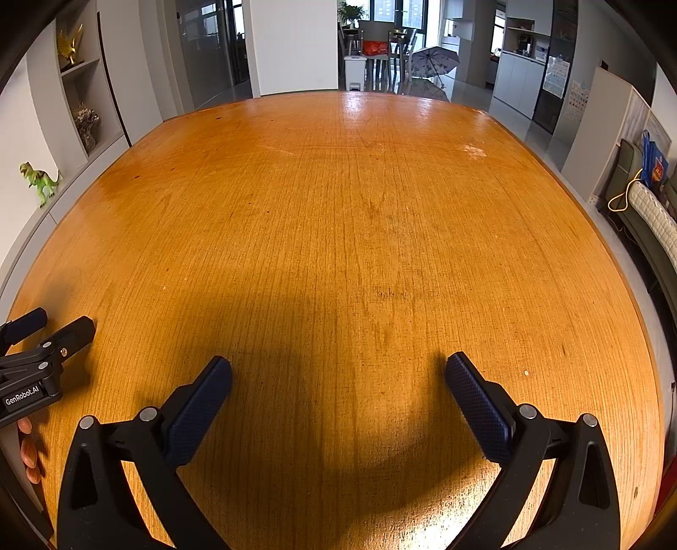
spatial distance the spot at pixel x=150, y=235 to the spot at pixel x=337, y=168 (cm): 16.6
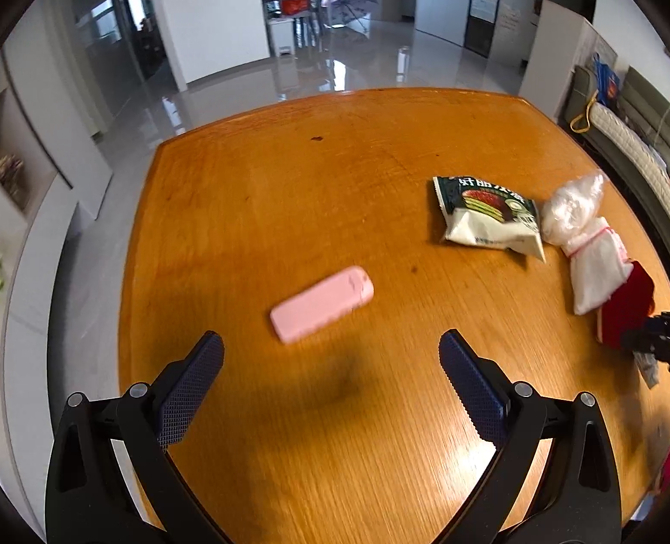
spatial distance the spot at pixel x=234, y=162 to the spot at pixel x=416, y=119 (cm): 22.6
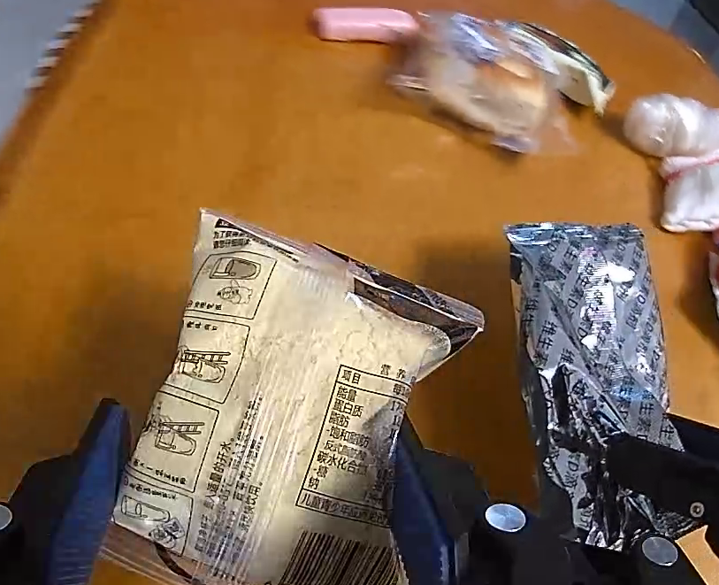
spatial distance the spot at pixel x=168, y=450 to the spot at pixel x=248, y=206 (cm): 14.4
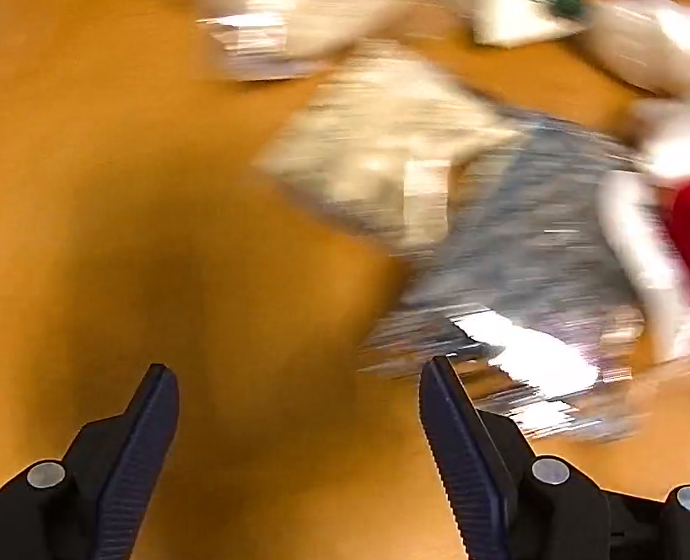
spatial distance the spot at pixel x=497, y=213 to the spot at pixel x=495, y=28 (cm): 11.4
